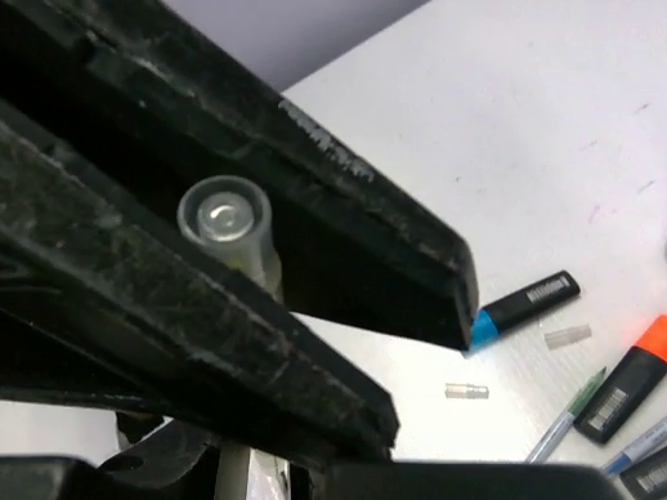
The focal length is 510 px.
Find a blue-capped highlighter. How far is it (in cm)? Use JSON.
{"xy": [523, 306], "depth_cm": 40.5}
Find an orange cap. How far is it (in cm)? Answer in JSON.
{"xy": [666, 340], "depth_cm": 35.4}
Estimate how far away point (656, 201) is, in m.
0.413
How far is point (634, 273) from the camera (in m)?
0.396
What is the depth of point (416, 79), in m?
0.576
